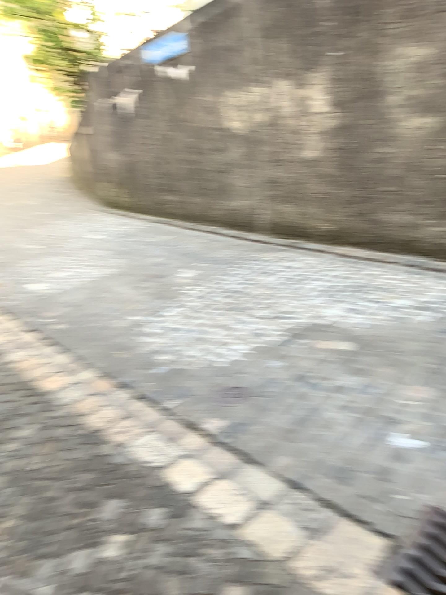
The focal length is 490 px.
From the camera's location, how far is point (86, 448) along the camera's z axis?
7.21 ft

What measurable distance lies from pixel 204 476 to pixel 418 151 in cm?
301

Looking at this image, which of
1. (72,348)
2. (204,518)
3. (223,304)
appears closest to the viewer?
(204,518)

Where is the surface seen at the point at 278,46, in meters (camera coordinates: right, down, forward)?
(0.52, -2.34, 4.65)

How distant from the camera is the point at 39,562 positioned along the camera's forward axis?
65.8 inches

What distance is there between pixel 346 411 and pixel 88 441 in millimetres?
1174

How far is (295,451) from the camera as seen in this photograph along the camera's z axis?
202cm

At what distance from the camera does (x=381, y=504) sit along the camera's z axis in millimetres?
1704

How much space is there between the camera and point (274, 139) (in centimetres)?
491

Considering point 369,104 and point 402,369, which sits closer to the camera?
point 402,369

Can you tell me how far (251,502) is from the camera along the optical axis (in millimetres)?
1768

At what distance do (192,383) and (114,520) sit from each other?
3.20ft

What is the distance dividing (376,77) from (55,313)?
10.4 feet

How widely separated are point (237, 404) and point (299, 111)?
3199mm

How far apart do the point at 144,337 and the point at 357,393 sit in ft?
5.05

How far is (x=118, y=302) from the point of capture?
13.3 ft

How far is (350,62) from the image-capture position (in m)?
4.07

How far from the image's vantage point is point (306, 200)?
4781 mm

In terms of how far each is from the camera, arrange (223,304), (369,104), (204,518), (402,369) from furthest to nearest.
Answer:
(369,104) > (223,304) > (402,369) > (204,518)

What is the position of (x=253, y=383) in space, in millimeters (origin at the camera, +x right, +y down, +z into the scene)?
(152, 456, 2570)

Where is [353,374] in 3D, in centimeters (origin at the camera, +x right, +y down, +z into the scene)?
(65, 40, 251)

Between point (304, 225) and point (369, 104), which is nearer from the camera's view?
point (369, 104)

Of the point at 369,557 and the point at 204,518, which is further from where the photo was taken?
the point at 204,518
